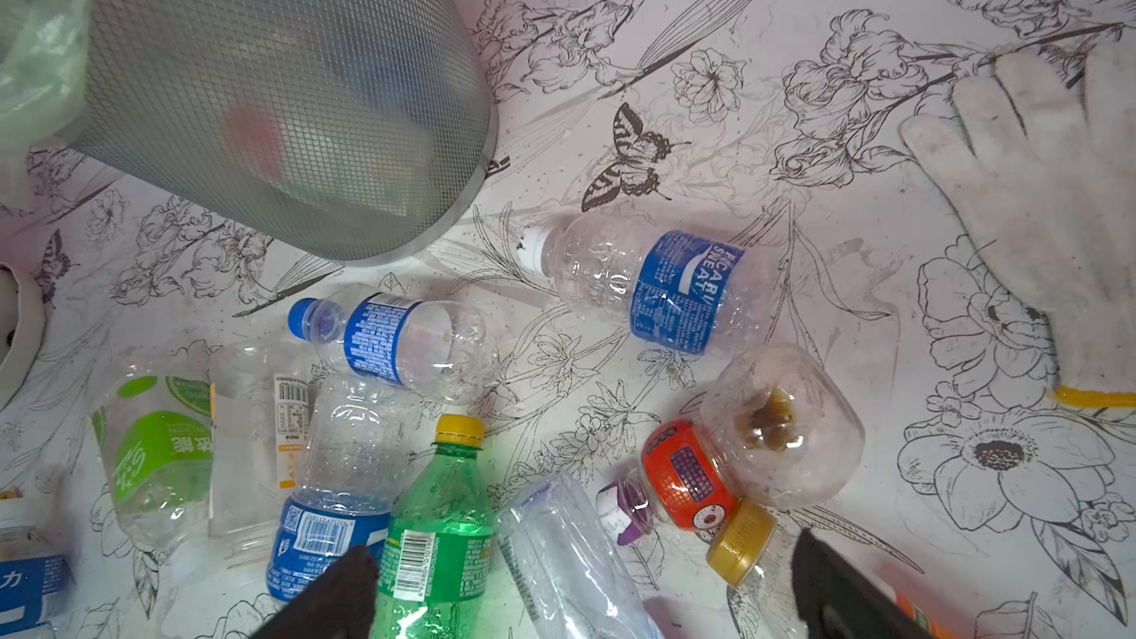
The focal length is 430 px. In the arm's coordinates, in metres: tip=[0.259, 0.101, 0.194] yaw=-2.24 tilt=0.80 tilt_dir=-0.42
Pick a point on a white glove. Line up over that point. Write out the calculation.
White glove: pixel (1070, 216)
Spot straight below the gripper: (657, 510)
Gap right in the picture ≈ 0.248 m
Gap up in the picture ≈ 0.155 m
Picture right, in the arm's axes = (cos(yaw), sin(yaw)) = (cos(-2.24), sin(-2.24)) = (-0.620, -0.784)
Picture up, in the arm's axes = (-sin(yaw), cos(yaw)) = (0.784, -0.620)
Move = gap right * picture right + gap up * picture up = 0.248 * (-0.620, -0.784) + 0.155 * (0.784, -0.620) = (-0.032, -0.291) m
Goal = tip + move = (0.259, 0.101) + (-0.032, -0.291) = (0.227, -0.190) m
Distance to move = sqrt((-0.032)^2 + (-0.291)^2) = 0.293 m
Lined up to begin with (within 0.02 m)? 0.293 >= 0.02, so no
